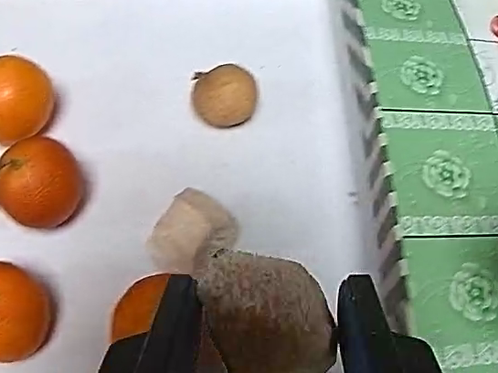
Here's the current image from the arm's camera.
If the photo were rotated 90 degrees clockwise, which would be further left: the brown rough chunk at (266, 322) or the round tan fruit at (225, 93)? the brown rough chunk
Comparing closeness to the camera, which of these claims is accurate: the brown rough chunk at (266, 322) is nearer or the round tan fruit at (225, 93) is nearer? the brown rough chunk is nearer
Pushing it toward the image centre, which direction does the white tray at (122, 5) go: left or right? right
Would a camera move just long enough to touch the brown rough chunk at (266, 322) be too short to touch the round tan fruit at (225, 93)? yes
